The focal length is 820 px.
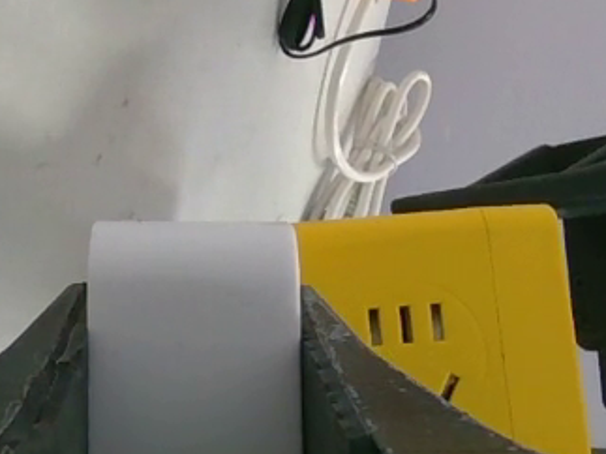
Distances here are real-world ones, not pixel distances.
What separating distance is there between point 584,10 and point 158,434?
0.599 m

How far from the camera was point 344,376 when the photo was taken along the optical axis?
3.86 inches

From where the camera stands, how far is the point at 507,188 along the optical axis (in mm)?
211

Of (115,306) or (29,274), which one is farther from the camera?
(29,274)

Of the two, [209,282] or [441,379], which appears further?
[441,379]

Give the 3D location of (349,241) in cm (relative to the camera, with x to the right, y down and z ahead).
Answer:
(0.9, 0.3, 17.5)

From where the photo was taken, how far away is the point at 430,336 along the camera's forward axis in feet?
0.577

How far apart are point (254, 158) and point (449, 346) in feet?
0.706

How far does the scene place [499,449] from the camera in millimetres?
79

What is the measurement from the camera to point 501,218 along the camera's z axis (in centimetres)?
18.2

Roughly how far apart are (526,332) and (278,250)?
0.256 feet

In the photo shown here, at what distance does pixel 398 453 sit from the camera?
0.245ft

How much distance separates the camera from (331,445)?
8.9cm

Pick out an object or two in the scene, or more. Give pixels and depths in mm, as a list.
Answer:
- white power strip (194, 381): 116 mm

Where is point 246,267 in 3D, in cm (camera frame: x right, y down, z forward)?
(-0.9, 0.6, 12.2)

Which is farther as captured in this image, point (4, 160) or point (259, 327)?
point (4, 160)

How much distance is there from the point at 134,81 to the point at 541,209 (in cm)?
10.3

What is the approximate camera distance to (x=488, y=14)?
0.643 m
